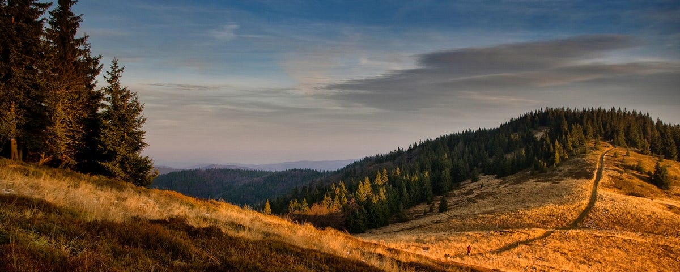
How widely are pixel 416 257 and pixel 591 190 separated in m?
66.8

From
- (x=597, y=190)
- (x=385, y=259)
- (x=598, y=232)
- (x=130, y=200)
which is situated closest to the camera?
(x=385, y=259)

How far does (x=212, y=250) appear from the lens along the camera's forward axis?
782 centimetres

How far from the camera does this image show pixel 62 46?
29.3 metres

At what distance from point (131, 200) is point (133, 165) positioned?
603 inches

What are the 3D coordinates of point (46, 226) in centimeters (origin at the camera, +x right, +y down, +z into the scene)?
(-653, 202, 692)

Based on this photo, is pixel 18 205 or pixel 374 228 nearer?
pixel 18 205

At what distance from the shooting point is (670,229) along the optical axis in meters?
39.9

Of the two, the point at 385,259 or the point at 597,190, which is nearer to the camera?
the point at 385,259

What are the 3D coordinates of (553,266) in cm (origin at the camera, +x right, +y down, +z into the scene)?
(1764, 1075, 2572)

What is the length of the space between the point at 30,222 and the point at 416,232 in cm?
5222

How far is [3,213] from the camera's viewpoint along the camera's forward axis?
7227 millimetres

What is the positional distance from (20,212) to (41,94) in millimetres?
23012

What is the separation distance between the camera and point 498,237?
3562cm

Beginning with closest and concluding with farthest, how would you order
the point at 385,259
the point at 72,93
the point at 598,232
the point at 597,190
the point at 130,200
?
the point at 385,259 → the point at 130,200 → the point at 72,93 → the point at 598,232 → the point at 597,190

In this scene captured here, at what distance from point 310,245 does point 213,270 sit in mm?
5632

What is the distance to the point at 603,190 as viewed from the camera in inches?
2453

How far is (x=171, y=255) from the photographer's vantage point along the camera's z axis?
7.03 metres

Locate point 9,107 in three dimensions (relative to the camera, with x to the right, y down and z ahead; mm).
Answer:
(-24787, -2106, 23359)

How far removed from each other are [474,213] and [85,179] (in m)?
59.3

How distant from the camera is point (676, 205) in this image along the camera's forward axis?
5419 cm

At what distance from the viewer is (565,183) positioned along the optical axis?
6950 cm

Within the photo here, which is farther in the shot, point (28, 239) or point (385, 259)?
point (385, 259)
